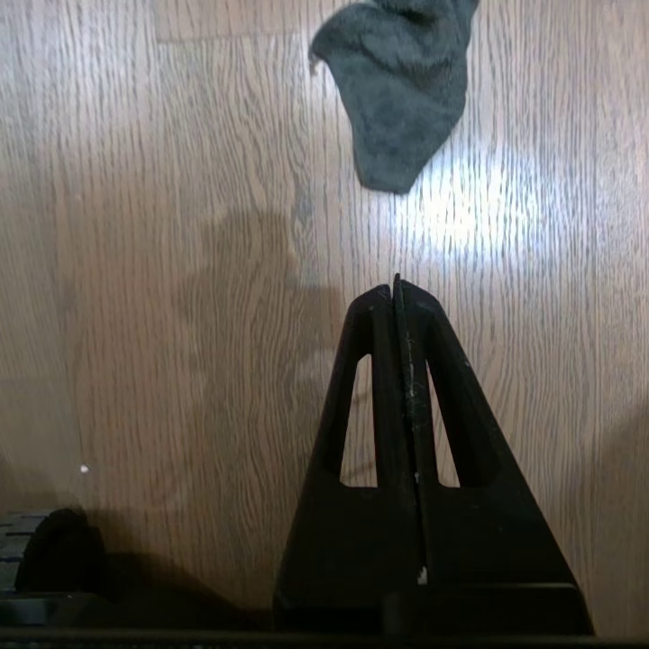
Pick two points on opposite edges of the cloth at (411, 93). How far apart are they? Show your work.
Physical size ≈ 11.4 cm
Edge pixels: (335, 83), (465, 101)
Size in the image = √((465 - 335)² + (101 - 83)²) = 131 px
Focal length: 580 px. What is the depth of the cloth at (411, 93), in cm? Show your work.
Distance from the camera = focal length × physical size / size in the image = 580 × 11.4 / 131 = 50.5 cm
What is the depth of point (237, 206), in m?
0.53
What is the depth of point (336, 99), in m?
0.51
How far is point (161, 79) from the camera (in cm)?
51.5
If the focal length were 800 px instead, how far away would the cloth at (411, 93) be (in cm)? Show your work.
Distance from the camera = focal length × physical size / size in the image = 800 × 11.4 / 131 = 69.6 cm
